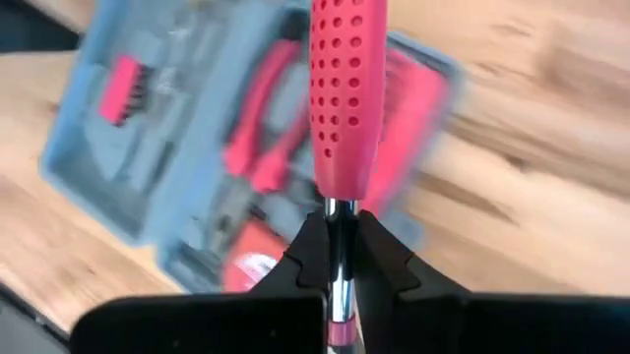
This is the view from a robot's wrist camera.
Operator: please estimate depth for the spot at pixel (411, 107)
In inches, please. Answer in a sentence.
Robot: The spot at pixel (411, 107) is at a depth of 7.5 inches.
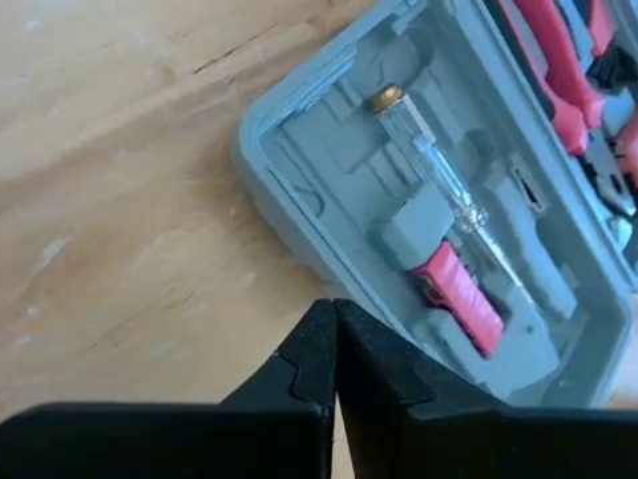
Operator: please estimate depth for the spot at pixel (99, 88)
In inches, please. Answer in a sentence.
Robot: The spot at pixel (99, 88) is at a depth of 5.0 inches.
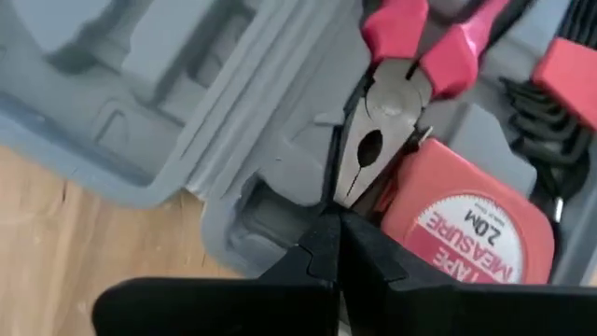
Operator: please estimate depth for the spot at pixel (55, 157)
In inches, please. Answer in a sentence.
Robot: The spot at pixel (55, 157) is at a depth of 3.6 inches.
